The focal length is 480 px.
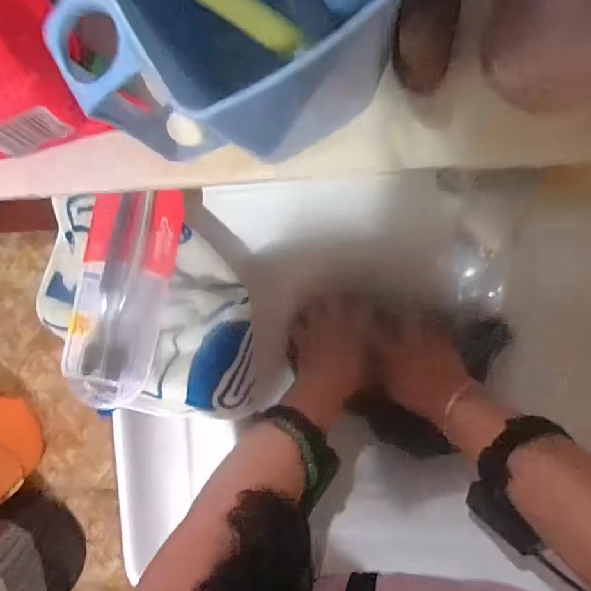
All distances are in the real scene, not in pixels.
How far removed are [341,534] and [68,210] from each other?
17.09 inches

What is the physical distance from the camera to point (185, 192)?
448mm

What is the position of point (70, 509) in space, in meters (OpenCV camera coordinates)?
(-0.673, 0.640, 1.396)

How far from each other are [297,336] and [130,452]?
0.755ft

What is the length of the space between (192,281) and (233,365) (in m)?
0.088

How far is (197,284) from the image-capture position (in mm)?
446

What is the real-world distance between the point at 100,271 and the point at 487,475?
393 millimetres

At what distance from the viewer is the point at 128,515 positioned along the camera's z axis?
476 mm

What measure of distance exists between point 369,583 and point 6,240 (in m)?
1.531

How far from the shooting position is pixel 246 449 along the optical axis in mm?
398

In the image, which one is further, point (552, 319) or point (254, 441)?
point (552, 319)

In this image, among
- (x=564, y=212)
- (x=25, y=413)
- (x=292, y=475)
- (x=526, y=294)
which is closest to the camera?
(x=292, y=475)

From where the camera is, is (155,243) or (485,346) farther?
(485,346)

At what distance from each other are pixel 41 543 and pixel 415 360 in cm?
121.3

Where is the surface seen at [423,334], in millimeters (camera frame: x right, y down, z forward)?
(148, 46, 553)

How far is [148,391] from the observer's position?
44.7cm

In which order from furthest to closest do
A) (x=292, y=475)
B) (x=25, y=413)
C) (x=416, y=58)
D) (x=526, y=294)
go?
1. (x=25, y=413)
2. (x=526, y=294)
3. (x=292, y=475)
4. (x=416, y=58)

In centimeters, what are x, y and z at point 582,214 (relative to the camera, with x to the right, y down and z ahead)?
(28.5, -8.0, 47.8)

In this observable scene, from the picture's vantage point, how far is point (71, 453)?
143.5cm

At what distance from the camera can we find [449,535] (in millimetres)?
496

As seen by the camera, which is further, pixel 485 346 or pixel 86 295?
pixel 485 346

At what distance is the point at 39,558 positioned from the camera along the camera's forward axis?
46.92 inches

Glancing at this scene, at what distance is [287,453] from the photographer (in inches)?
15.82
